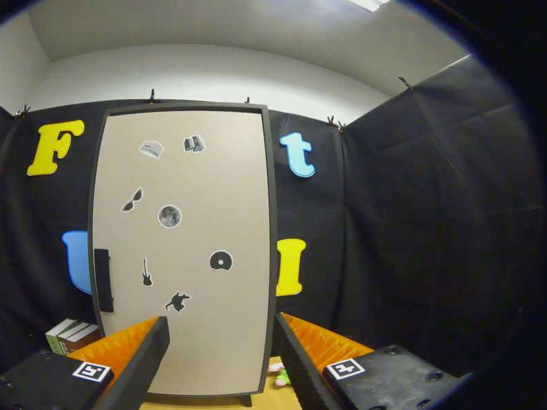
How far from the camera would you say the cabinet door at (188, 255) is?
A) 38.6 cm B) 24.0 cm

A) 38.6 cm

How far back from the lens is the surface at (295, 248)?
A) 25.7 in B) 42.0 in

B) 42.0 in

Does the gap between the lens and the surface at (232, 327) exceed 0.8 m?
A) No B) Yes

A) No

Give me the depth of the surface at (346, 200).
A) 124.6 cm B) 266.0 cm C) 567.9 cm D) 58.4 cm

A) 124.6 cm

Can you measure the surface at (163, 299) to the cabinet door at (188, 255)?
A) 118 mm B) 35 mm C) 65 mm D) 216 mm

A) 118 mm

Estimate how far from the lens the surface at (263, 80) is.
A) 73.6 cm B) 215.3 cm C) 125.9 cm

C) 125.9 cm

